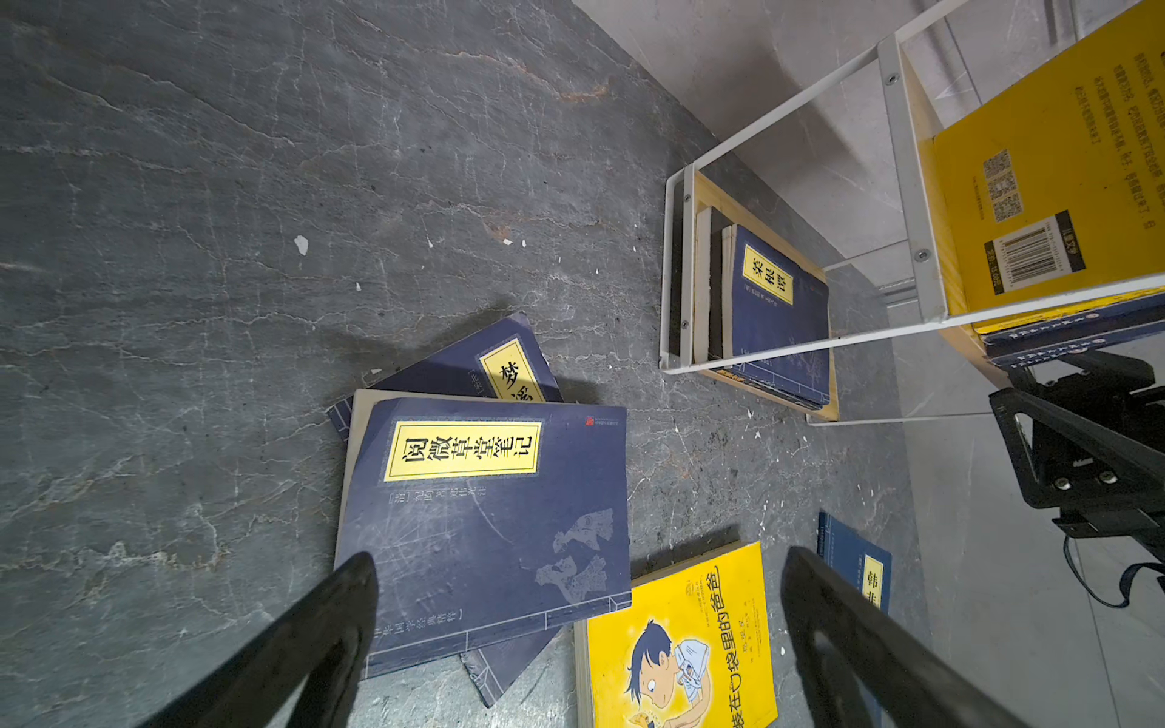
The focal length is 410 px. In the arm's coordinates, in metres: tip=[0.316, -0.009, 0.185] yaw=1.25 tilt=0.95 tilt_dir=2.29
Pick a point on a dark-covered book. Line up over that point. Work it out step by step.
Dark-covered book: at (495, 365)
Where the gripper would land: (407, 528)
Offset right in the picture ≈ 0.048 m
Offset up in the picture ≈ 0.092 m
Picture right, in the arm's axes = (cos(yaw), sin(yaw)) = (cos(1.25), sin(1.25)) = (0.315, 0.949)
Picture up, in the arm's axes = (-sin(yaw), cos(yaw)) = (-0.949, 0.315)
Move = offset right × picture right + offset up × picture up = 0.048 × (0.315, 0.949) + 0.092 × (-0.949, 0.315) = (-0.072, 0.075) m
New position = tip + move = (0.316, -0.009) + (-0.072, 0.075) = (0.244, 0.066) m
Distance to move = √((-0.072)² + 0.075²) = 0.104 m
Lined up before the move (within 0.02 m)? 0.104 ≥ 0.02, so no
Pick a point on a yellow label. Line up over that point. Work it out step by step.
Yellow label: at (434, 448)
Where the gripper would land: (407, 528)
Offset right in the picture ≈ 0.007 m
Offset up in the picture ≈ 0.038 m
Picture right, in the arm's axes = (cos(yaw), sin(yaw)) = (cos(1.25), sin(1.25)) = (0.315, 0.949)
Picture up, in the arm's axes = (-sin(yaw), cos(yaw)) = (-0.949, 0.315)
Move = offset right × picture right + offset up × picture up = 0.007 × (0.315, 0.949) + 0.038 × (-0.949, 0.315) = (-0.034, 0.019) m
New position = tip + move = (0.316, -0.009) + (-0.034, 0.019) = (0.282, 0.010) m
Distance to move = √((-0.034)² + 0.019²) = 0.039 m
Lined up before the move (within 0.02 m)? 0.039 ≥ 0.02, so no
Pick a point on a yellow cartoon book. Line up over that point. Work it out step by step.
Yellow cartoon book: at (673, 660)
Where the gripper would land: (407, 528)
Offset right in the picture ≈ 0.210 m
Offset up in the picture ≈ -0.101 m
Picture right, in the arm's axes = (cos(yaw), sin(yaw)) = (cos(1.25), sin(1.25)) = (0.315, 0.949)
Picture up, in the arm's axes = (-sin(yaw), cos(yaw)) = (-0.949, 0.315)
Move = offset right × picture right + offset up × picture up = 0.210 × (0.315, 0.949) + (-0.101) × (-0.949, 0.315) = (0.162, 0.167) m
New position = tip + move = (0.316, -0.009) + (0.162, 0.167) = (0.478, 0.158) m
Distance to move = √(0.162² + 0.167²) = 0.233 m
Lined up before the move (within 0.02 m)? 0.233 ≥ 0.02, so no
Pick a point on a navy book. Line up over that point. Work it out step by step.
Navy book: at (487, 494)
Where the gripper would land: (407, 528)
Offset right in the picture ≈ 0.045 m
Offset up in the picture ≈ 0.016 m
Picture right, in the arm's axes = (cos(yaw), sin(yaw)) = (cos(1.25), sin(1.25)) = (0.315, 0.949)
Picture up, in the arm's axes = (-sin(yaw), cos(yaw)) = (-0.949, 0.315)
Move = offset right × picture right + offset up × picture up = 0.045 × (0.315, 0.949) + 0.016 × (-0.949, 0.315) = (-0.001, 0.048) m
New position = tip + move = (0.316, -0.009) + (-0.001, 0.048) = (0.315, 0.039) m
Distance to move = √((-0.001)² + 0.048²) = 0.048 m
Lined up before the move (within 0.02 m)? 0.048 ≥ 0.02, so no
